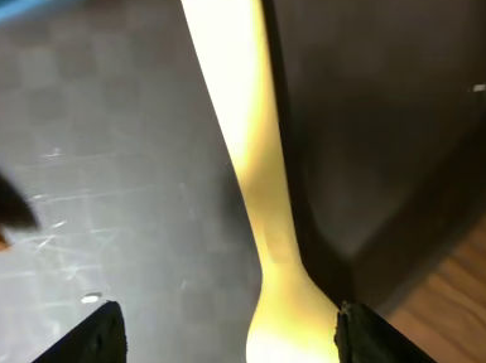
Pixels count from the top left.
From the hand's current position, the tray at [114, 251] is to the left.
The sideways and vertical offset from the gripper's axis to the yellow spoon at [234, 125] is 0.3 cm to the right and 3.7 cm up.
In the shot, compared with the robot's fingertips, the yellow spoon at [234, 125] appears higher.
